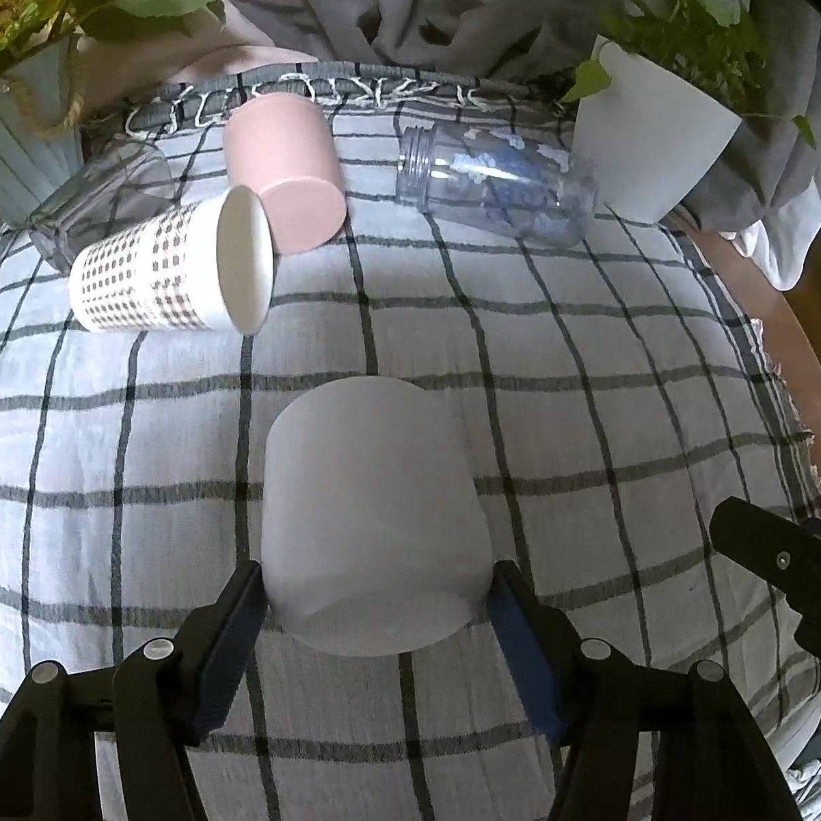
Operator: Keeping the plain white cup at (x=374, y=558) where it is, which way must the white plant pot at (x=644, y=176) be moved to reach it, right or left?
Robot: left
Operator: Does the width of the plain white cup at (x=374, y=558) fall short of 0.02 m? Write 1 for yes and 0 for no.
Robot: 0
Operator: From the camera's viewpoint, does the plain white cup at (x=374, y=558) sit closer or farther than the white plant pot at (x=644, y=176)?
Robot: closer
